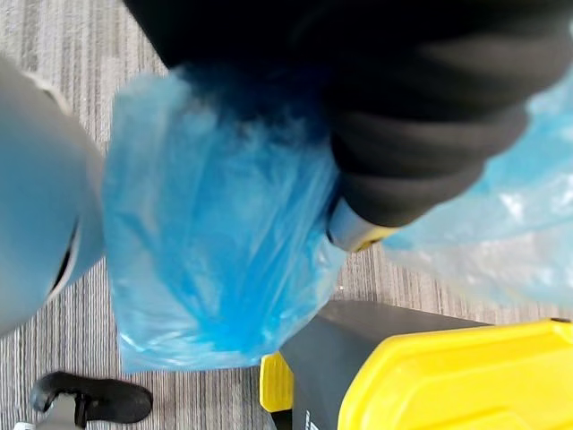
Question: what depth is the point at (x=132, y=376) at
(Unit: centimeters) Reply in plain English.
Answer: The range from the camera to the point at (x=132, y=376) is 49.1cm.

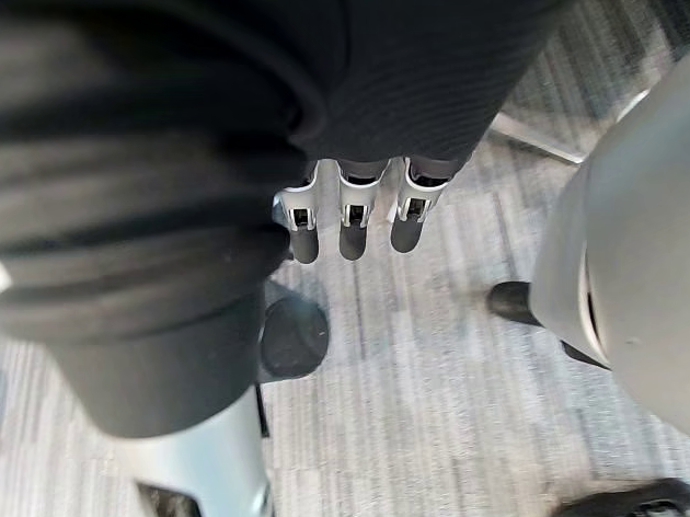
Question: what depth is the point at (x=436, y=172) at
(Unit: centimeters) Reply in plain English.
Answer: The range from the camera to the point at (x=436, y=172) is 11.8cm.

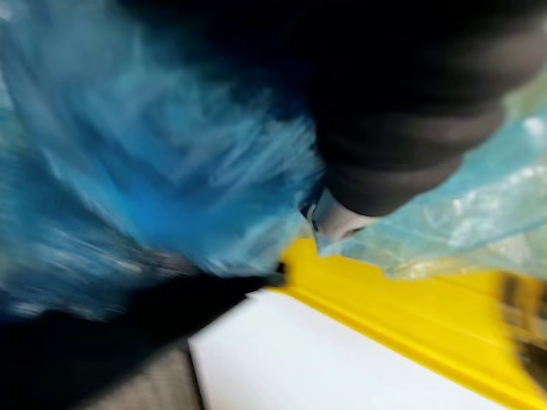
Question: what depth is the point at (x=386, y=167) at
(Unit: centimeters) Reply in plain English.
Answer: The range from the camera to the point at (x=386, y=167) is 6.3cm.

